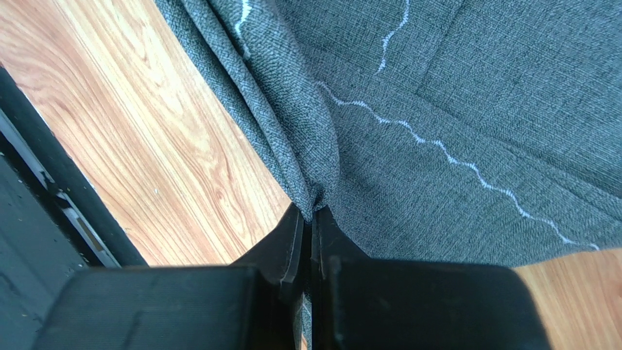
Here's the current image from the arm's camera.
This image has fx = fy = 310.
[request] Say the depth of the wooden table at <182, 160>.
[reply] The depth is 19.0 centimetres.
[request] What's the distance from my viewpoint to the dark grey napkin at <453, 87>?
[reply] Roughly 16.1 centimetres from the viewpoint.
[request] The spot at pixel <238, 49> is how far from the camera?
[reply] 11.9 centimetres, roughly.
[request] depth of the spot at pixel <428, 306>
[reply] Somewhere near 3.1 centimetres.
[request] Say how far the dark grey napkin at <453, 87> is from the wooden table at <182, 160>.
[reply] Around 15.8 centimetres, point to point.
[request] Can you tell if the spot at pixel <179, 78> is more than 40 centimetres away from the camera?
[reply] No
